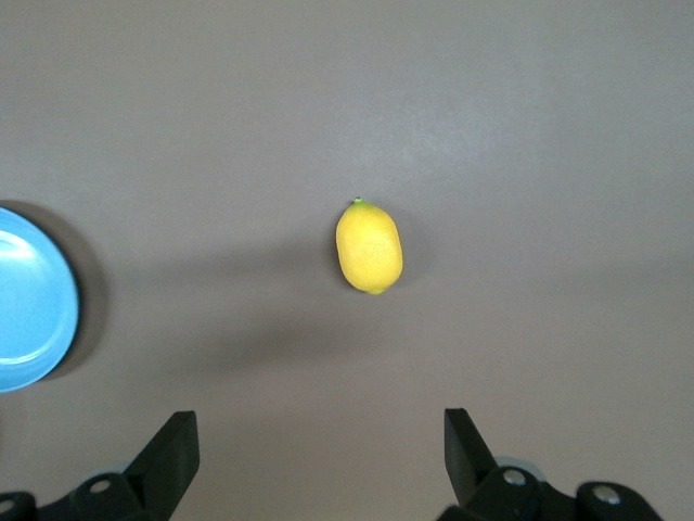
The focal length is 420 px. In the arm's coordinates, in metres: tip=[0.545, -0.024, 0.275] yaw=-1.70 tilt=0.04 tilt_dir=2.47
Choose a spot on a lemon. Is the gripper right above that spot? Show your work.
Lemon: at (368, 246)
Spot straight below the gripper: (341, 280)
Offset right in the image ≈ 0.026 m
Offset up in the image ≈ 0.041 m
Image right, in the arm's axes = (cos(yaw), sin(yaw)) = (cos(-1.70), sin(-1.70)) = (-0.129, -0.992)
Image up, in the arm's axes = (-sin(yaw), cos(yaw)) = (0.992, -0.129)
Move = offset right × image right + offset up × image up = 0.026 × (-0.129, -0.992) + 0.041 × (0.992, -0.129) = (0.037, -0.031) m
Target = tip + move = (0.545, -0.024) + (0.037, -0.031) = (0.582, -0.055) m
Length of the move = √(0.037² + (-0.031)²) = 0.048 m
Lined up (within 0.02 m)? 0.048 ≥ 0.02, so no
